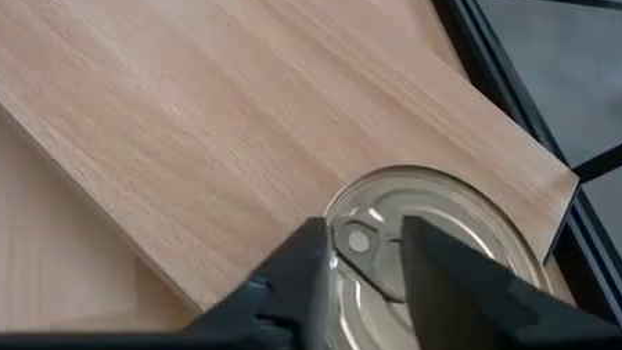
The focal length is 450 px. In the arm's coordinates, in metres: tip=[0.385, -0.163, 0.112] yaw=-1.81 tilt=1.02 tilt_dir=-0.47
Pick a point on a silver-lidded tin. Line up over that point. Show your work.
Silver-lidded tin: pixel (461, 213)
Going straight down, the gripper lands at: (277, 318)
Gap right in the picture ≈ 0.086 m
Gap up in the picture ≈ 0.056 m
Picture right, in the arm's axes = (cos(yaw), sin(yaw)) = (cos(-1.81), sin(-1.81)) = (-0.237, -0.972)
Picture up, in the arm's axes = (-sin(yaw), cos(yaw)) = (0.972, -0.237)
Move = gap right × picture right + gap up × picture up = 0.086 × (-0.237, -0.972) + 0.056 × (0.972, -0.237) = (0.034, -0.097) m
Goal = tip + move = (0.385, -0.163) + (0.034, -0.097) = (0.419, -0.260) m
Distance to move = √(0.034² + (-0.097)²) = 0.103 m
Lined up before moving (within 0.02 m)? 0.103 ≥ 0.02, so no
